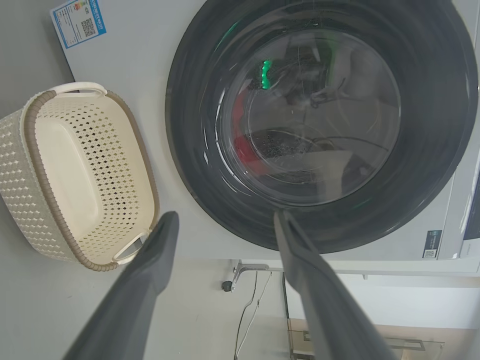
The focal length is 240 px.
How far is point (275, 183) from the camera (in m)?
0.504
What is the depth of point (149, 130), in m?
0.462
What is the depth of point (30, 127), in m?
0.300
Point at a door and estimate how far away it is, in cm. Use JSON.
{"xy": [426, 149], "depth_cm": 36.1}
